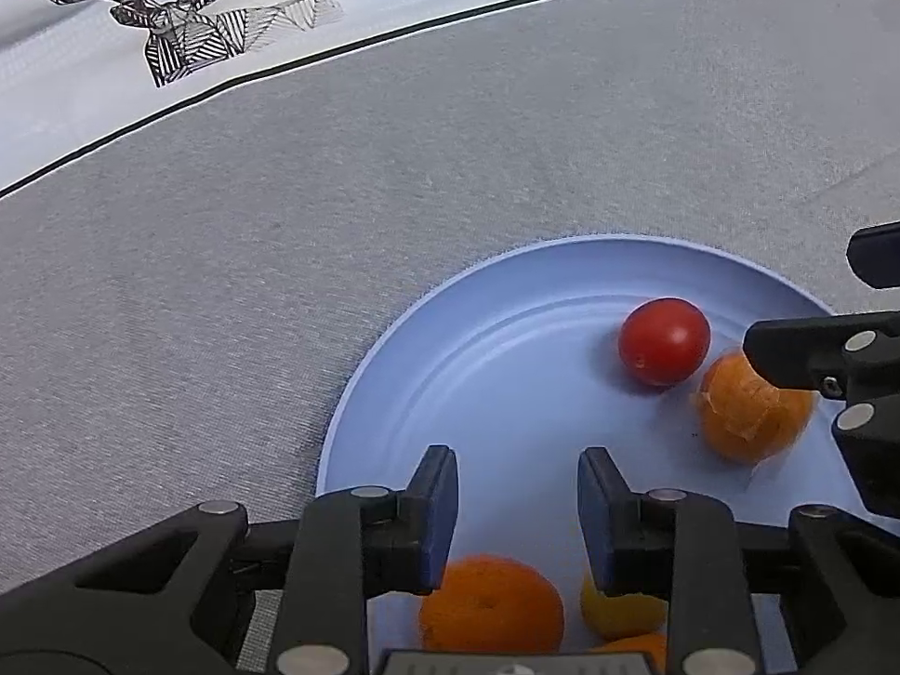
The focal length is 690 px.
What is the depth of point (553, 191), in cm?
30.3
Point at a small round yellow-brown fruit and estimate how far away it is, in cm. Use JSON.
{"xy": [629, 615], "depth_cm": 17.5}
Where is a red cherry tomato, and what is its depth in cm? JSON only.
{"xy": [666, 338], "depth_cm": 23.1}
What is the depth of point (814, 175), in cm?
32.4
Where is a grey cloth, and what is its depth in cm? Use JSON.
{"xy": [169, 309], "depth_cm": 25.2}
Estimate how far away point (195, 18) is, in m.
0.38
